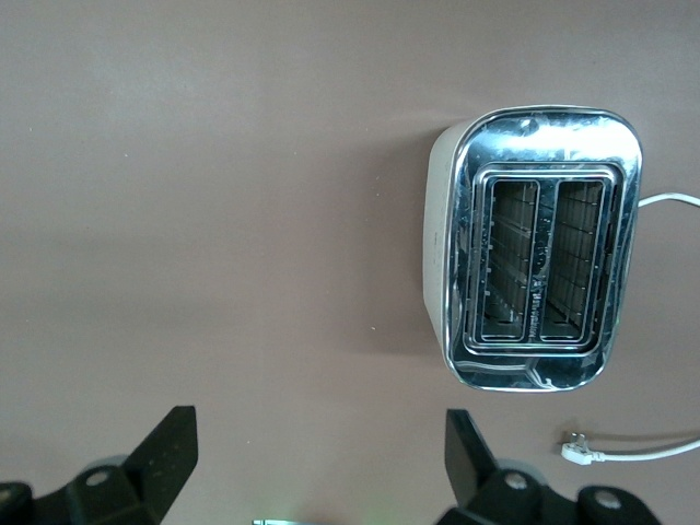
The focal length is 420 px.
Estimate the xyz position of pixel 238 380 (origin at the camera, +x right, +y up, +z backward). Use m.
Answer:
(-0.161, -0.163, -0.596)

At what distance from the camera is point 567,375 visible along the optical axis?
379 mm

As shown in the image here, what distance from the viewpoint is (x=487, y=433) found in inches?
23.72

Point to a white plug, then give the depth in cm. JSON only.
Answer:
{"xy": [578, 448], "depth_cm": 58.7}

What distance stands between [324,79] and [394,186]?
0.490 ft

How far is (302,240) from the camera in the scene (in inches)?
21.29

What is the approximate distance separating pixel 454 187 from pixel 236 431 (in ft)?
1.58

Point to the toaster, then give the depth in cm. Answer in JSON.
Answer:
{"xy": [536, 279], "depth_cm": 36.1}

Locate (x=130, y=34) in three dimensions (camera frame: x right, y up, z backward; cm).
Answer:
(-25.8, 26.7, -48.7)

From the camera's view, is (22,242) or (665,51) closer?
(665,51)

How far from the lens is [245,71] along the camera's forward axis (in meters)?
0.49

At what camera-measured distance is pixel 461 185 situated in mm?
343

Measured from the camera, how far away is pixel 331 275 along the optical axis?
0.55 metres

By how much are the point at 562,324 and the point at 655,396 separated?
31.1 centimetres

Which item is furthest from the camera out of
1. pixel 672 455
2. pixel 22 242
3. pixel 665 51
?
pixel 672 455

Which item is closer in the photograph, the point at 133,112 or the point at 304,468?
the point at 133,112

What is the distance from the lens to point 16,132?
1.705 ft

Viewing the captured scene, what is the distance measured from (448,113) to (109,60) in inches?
15.94

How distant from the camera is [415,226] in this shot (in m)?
0.53
